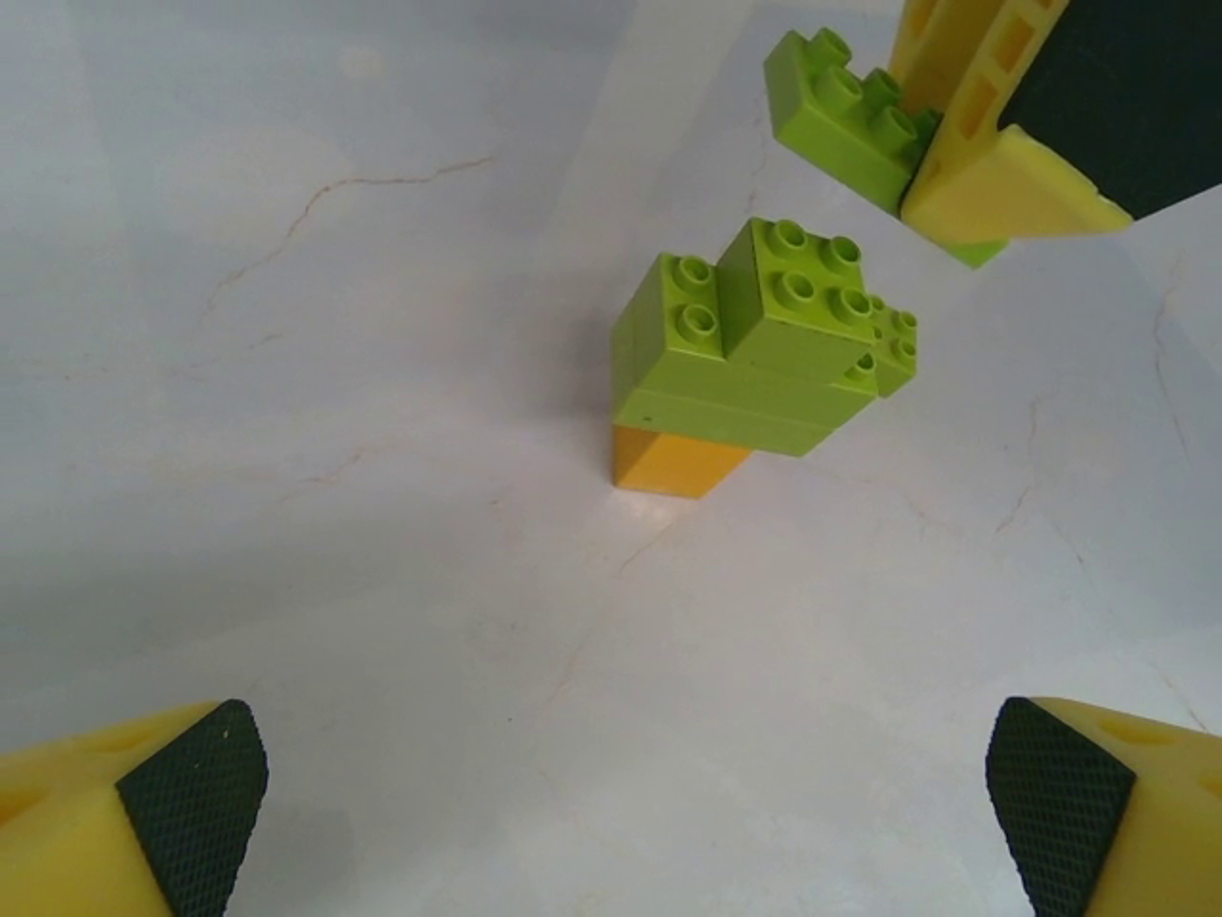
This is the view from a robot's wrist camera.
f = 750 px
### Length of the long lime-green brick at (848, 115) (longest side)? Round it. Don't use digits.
Four centimetres

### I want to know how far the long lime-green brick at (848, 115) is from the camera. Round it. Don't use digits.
Fifteen centimetres

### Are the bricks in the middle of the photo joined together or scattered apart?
They are stacked and joined together.

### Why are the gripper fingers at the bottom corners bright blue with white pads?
They're yellow with dark pads.

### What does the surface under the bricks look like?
It is a smooth, pale grey-white surface with thin brownish veins, like marble.

